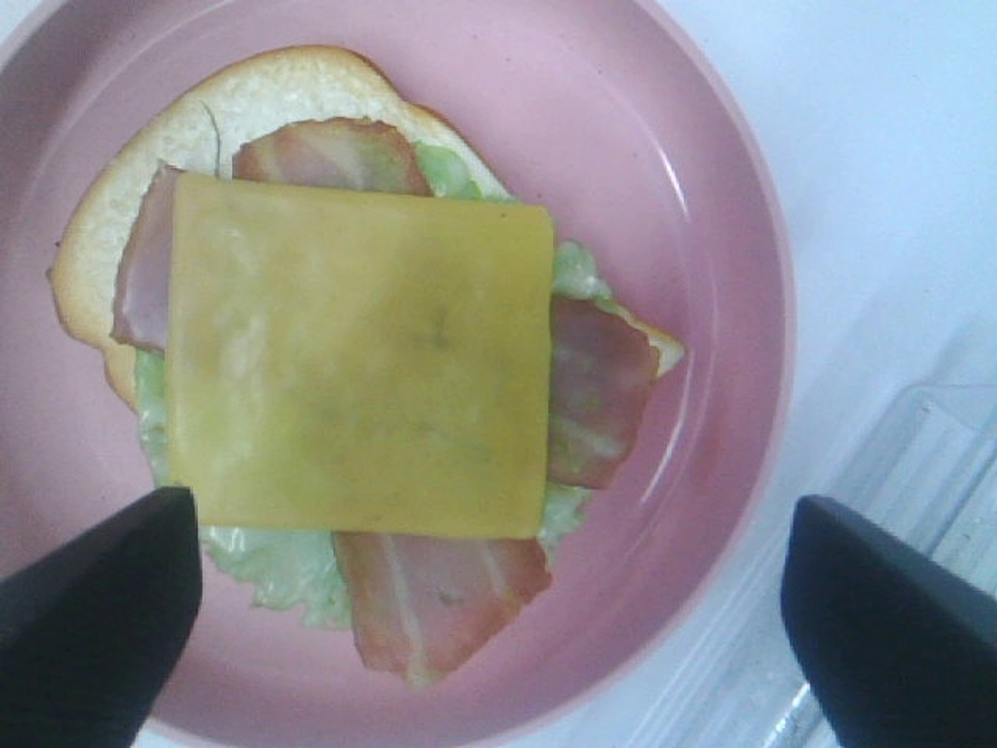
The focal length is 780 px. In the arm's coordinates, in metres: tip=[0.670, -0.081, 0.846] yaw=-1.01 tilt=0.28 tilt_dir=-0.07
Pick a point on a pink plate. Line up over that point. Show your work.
Pink plate: at (589, 102)
Spot straight below the gripper: (447, 438)
Gap right in the image: about 0.042 m
Gap up in the image: about 0.084 m
Image right, in the arm's axes = (cos(yaw), sin(yaw)) = (cos(-1.01), sin(-1.01)) = (0.532, -0.847)
Image up, in the arm's axes = (-sin(yaw), cos(yaw)) = (0.847, 0.532)
Move = gap right * image right + gap up * image up = 0.042 * (0.532, -0.847) + 0.084 * (0.847, 0.532) = (0.093, 0.009) m
Goal = tip + move = (0.670, -0.081) + (0.093, 0.009) = (0.763, -0.072) m
Distance to move = sqrt(0.093^2 + 0.009^2) = 0.093 m
Lined up already (within 0.02 m)? 0.093 >= 0.02, so no
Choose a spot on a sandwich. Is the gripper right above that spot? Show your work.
Sandwich: at (299, 136)
Spot straight below the gripper: (447, 438)
Gap right in the image: about -0.032 m
Gap up in the image: about 0.070 m
Image right, in the arm's axes = (cos(yaw), sin(yaw)) = (cos(-1.01), sin(-1.01)) = (0.532, -0.847)
Image up, in the arm's axes = (-sin(yaw), cos(yaw)) = (0.847, 0.532)
Move = gap right * image right + gap up * image up = -0.032 * (0.532, -0.847) + 0.070 * (0.847, 0.532) = (0.042, 0.064) m
Goal = tip + move = (0.670, -0.081) + (0.042, 0.064) = (0.712, -0.017) m
Distance to move = sqrt(0.042^2 + 0.064^2) = 0.077 m
Lined up (within 0.02 m)? 0.077 >= 0.02, so no
